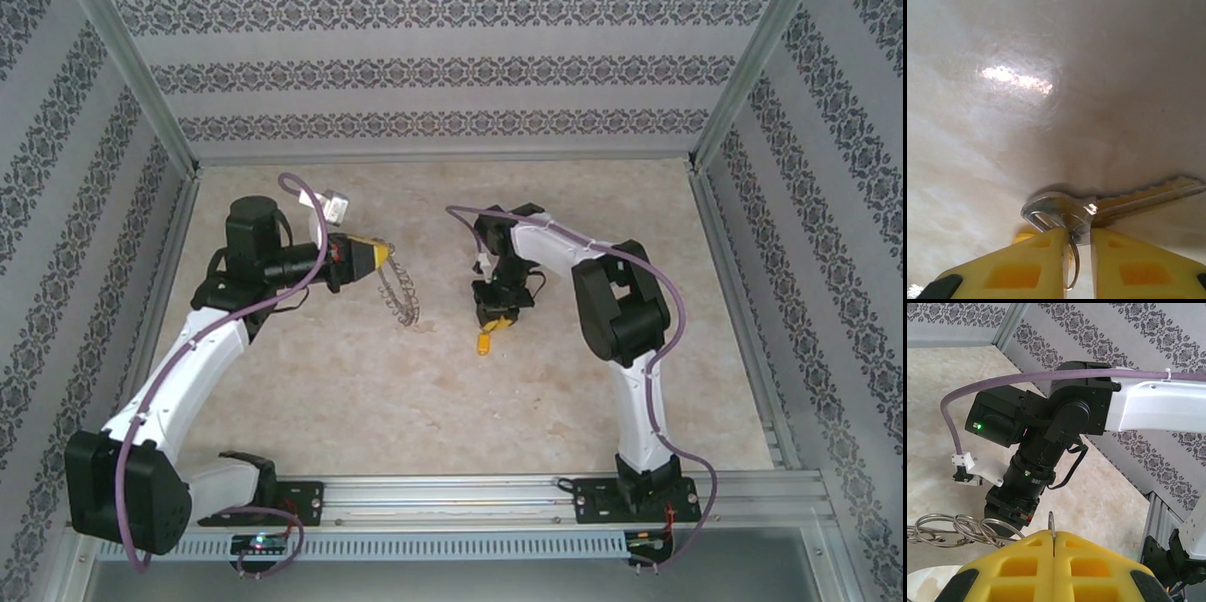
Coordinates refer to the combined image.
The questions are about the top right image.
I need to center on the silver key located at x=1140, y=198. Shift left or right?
right

